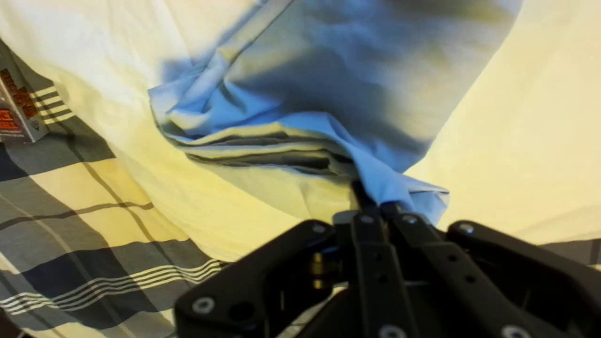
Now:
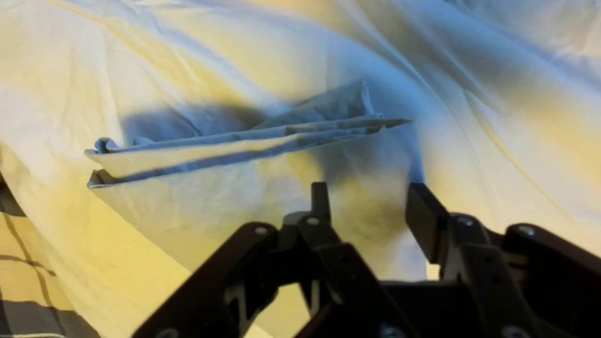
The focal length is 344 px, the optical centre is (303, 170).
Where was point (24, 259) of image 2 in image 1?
[116, 203]
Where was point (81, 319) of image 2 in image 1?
[183, 243]
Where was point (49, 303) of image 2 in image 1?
[150, 238]
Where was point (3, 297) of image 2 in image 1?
[109, 245]
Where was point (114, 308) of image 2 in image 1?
[219, 208]
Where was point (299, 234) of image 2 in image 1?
on the gripper
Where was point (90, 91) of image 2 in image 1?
out of view
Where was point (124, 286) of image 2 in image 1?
[222, 183]
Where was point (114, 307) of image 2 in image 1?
[218, 207]
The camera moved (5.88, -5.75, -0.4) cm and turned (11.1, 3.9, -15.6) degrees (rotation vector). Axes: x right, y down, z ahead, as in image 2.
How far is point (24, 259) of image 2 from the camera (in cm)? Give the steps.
In image 1: (116, 203)
Lens distortion: small
With the camera's turn undone = (116, 203) rotated by (-11.1, -3.9, 15.6) degrees = (68, 215)
Shift in x = 68 - 24 = 44 px
Pixels from centre = 68 - 303 = -235 px
Depth = (focal length * move right - pixels from centre * move ahead) / shift = (344 * 5.88 - (-235) * (-0.4)) / 44 = (2022.72 - 94) / 44 = 1928.72 / 44 = 43.8 cm
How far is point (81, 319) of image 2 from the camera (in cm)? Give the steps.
In image 1: (183, 243)
Lens distortion: small
With the camera's turn undone = (183, 243) rotated by (-11.1, -3.9, 15.6) degrees = (123, 277)
Shift in x = 123 - 81 = 42 px
Pixels from centre = 123 - 303 = -180 px
Depth = (focal length * move right - pixels from centre * move ahead) / shift = (344 * 5.88 - (-180) * (-0.4)) / 42 = (2022.72 - 72) / 42 = 1950.72 / 42 = 46.4 cm
